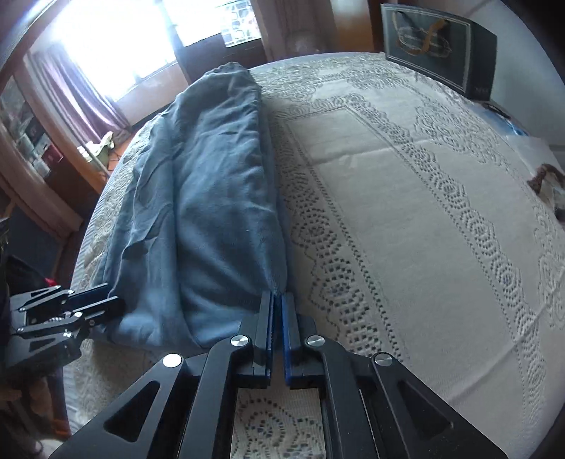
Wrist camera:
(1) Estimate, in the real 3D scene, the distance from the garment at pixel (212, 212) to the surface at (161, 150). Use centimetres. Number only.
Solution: 14.5
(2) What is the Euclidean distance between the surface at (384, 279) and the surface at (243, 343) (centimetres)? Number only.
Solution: 9.6
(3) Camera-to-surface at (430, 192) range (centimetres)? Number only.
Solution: 15.0
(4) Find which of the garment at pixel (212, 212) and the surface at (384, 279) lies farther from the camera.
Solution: garment at pixel (212, 212)
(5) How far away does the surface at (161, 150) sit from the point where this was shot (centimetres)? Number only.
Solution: 21.9
